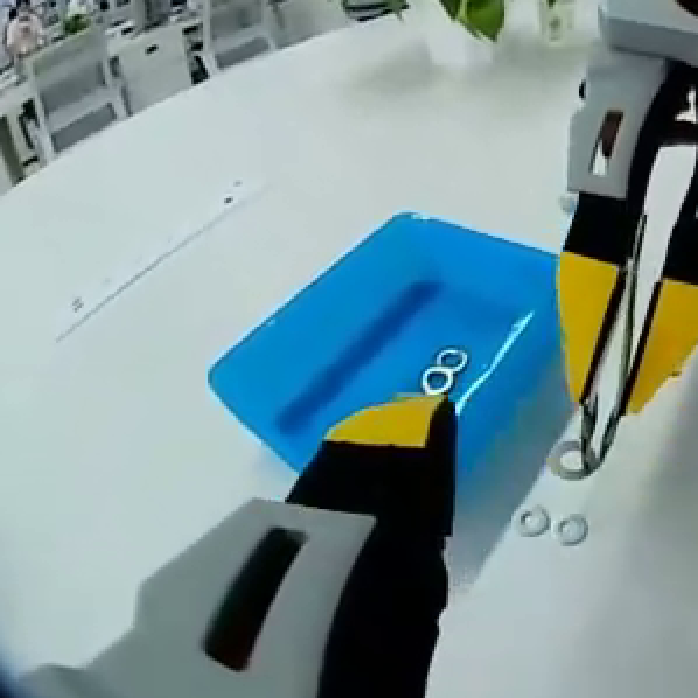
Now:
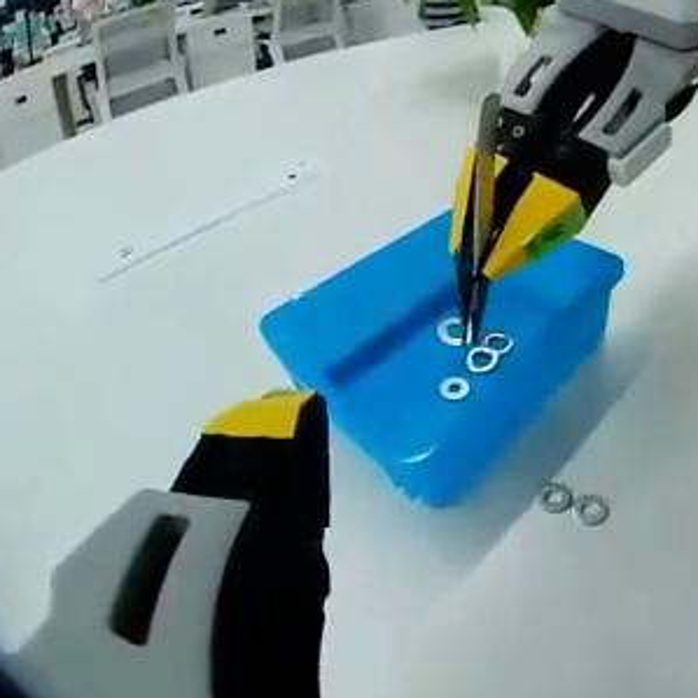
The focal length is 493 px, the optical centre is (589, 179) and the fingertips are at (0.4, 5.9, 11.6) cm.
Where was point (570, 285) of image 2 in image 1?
[519, 288]
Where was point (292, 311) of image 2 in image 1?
[239, 355]
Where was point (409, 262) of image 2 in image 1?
[353, 283]
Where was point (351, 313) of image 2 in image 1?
[303, 345]
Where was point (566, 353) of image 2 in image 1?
[522, 363]
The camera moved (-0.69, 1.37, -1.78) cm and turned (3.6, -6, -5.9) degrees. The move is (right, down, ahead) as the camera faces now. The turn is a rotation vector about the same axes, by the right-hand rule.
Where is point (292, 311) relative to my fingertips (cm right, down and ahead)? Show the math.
Match in image 1: (239, 355)
Lens distortion: too large to triangulate
Estimated depth ≈ 21.4 cm
Right of the camera ≈ -15.2 cm
Down from the camera ≈ 6.8 cm
From the fingertips = (right, down, depth) − fingertips = (-15.2, 6.8, 21.4) − (0.4, 5.9, 11.6) = (-15.6, 0.9, 9.8) cm
If I closed now, would that point be between the fingertips? no
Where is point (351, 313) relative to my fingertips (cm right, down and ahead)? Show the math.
Match in image 1: (303, 345)
Lens distortion: too large to triangulate
Estimated depth ≈ 24.7 cm
Right of the camera ≈ -13.4 cm
Down from the camera ≈ 7.5 cm
From the fingertips = (right, down, depth) − fingertips = (-13.4, 7.5, 24.7) − (0.4, 5.9, 11.6) = (-13.8, 1.6, 13.1) cm
If I closed now, would that point be between the fingertips? no
